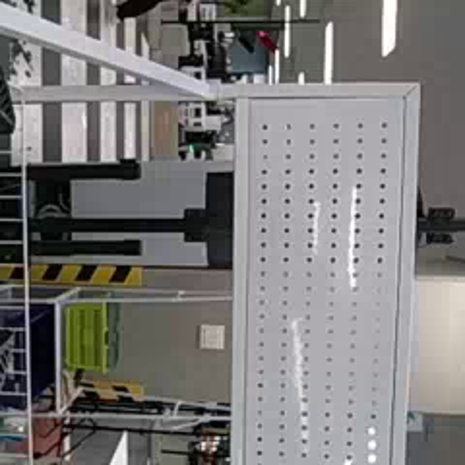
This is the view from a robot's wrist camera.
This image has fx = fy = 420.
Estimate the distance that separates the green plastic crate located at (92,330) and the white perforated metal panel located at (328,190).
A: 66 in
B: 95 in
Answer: A: 66 in
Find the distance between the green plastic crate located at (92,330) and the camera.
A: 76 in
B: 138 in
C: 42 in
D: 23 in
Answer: A: 76 in
